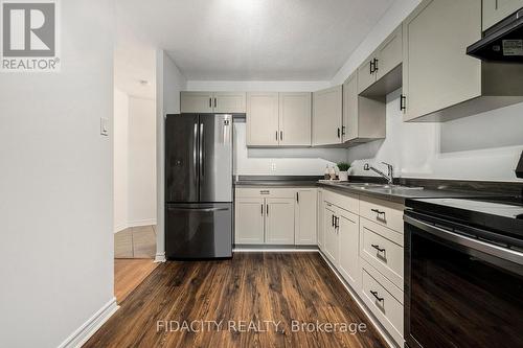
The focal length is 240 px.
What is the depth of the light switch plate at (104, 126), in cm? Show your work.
Edges: (104, 118), (104, 136)
True span ≈ 13.2 cm
Apparent span = 136 − 118 = 18 px
Depth = focal length × true span / apparent span = 240 × 13.2 / 18 = 176.0 cm
